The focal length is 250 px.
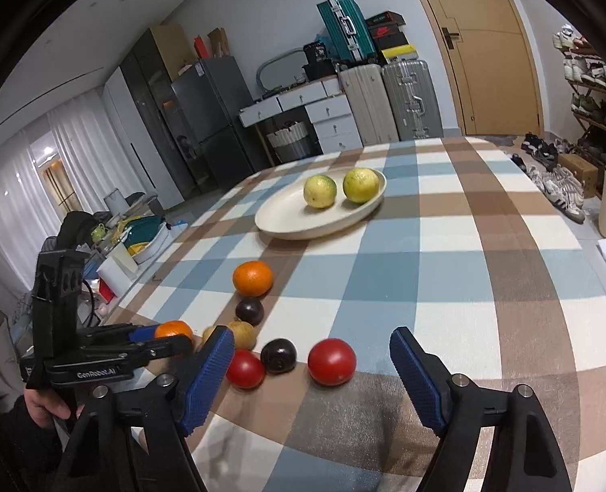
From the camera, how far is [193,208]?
277.3 cm

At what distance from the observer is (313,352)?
149mm

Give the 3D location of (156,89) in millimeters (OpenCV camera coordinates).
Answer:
(-1698, -1866, 2082)

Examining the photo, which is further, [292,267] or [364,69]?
[364,69]

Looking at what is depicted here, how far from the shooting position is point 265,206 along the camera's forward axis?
397mm

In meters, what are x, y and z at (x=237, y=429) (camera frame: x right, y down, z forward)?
(-0.049, 0.130, 0.138)

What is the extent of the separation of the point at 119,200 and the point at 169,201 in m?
2.004

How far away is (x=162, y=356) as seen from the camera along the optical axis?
177 mm

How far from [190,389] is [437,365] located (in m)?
0.088

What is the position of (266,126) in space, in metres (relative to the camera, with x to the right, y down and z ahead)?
(-0.373, -1.209, 2.274)

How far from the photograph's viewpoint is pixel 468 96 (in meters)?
1.537

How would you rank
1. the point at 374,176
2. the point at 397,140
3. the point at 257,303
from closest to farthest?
1. the point at 257,303
2. the point at 374,176
3. the point at 397,140

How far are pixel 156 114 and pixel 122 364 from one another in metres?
3.219

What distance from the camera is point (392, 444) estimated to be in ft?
0.328

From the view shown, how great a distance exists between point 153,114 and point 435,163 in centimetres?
320.6

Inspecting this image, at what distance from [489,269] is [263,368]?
20.6cm

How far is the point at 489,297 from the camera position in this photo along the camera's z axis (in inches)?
5.94

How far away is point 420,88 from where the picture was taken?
133.5cm

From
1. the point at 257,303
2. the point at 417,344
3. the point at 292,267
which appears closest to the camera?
the point at 417,344

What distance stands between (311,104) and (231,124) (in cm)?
79.5

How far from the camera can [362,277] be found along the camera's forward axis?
225mm
